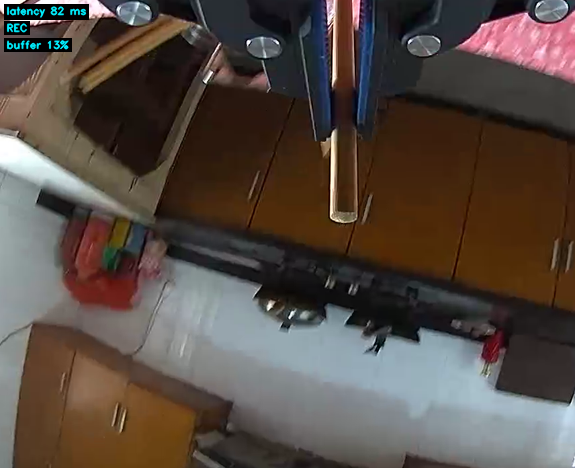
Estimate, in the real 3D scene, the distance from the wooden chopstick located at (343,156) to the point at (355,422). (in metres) 1.93 meters
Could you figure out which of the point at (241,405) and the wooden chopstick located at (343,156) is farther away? The point at (241,405)
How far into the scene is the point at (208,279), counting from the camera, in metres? 2.14 meters
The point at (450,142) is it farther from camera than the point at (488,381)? Nope
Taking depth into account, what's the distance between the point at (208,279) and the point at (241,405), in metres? 0.66 meters
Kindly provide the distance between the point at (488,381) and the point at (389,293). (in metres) 0.73 meters
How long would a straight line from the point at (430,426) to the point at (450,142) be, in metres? 1.28 meters
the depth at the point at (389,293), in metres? 1.55 meters
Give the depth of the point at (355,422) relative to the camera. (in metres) 1.79 meters
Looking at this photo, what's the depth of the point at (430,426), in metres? 1.71 meters
